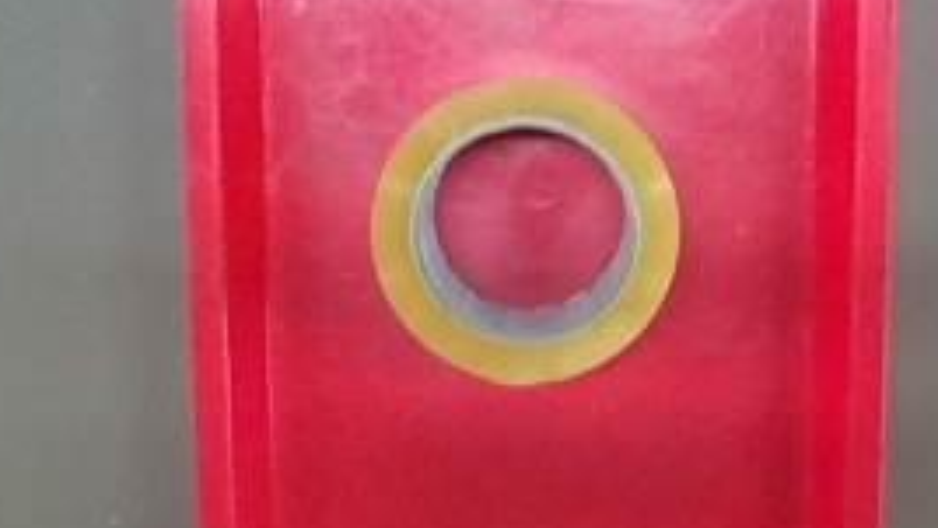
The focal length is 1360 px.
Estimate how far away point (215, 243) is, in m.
0.510
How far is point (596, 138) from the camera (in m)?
0.485
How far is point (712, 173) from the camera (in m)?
0.536
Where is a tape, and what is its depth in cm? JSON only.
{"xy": [505, 344], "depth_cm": 49.3}
